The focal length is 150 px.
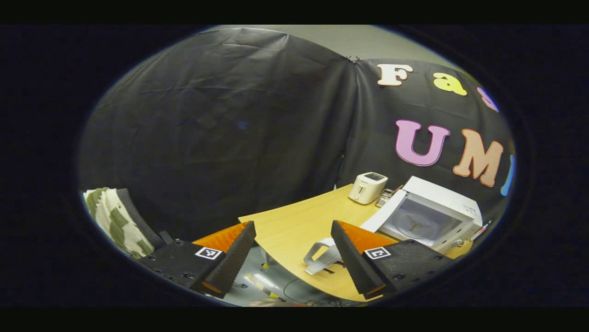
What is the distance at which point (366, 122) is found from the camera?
0.85m

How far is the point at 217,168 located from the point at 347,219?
59.8cm

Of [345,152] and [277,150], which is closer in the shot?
[277,150]

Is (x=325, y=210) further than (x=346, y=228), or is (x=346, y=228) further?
(x=325, y=210)

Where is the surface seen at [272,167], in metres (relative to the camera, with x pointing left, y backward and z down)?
(0.109, -0.691, -0.002)

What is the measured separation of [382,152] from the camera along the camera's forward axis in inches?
30.39

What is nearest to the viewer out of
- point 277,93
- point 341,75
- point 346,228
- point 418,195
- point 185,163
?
point 346,228

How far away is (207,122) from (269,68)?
0.38 m

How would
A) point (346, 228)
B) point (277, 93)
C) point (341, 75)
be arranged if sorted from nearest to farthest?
point (346, 228), point (277, 93), point (341, 75)

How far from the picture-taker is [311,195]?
938 millimetres

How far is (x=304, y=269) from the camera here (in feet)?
1.03

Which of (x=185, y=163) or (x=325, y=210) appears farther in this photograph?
(x=325, y=210)

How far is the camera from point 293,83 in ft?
1.98

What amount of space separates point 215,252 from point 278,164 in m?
0.65

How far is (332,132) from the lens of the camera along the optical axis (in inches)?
33.99

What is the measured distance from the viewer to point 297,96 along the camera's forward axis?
2.098 feet

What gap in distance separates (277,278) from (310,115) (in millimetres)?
1047

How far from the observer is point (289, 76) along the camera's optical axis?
576mm

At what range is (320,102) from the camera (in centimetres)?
72.4

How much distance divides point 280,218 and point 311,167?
1.259 feet

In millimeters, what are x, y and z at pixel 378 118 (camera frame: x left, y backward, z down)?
(-525, -783, -352)

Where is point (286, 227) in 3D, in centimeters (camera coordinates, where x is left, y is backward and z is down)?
(3.3, -50.1, 24.9)

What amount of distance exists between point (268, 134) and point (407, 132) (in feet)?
2.48
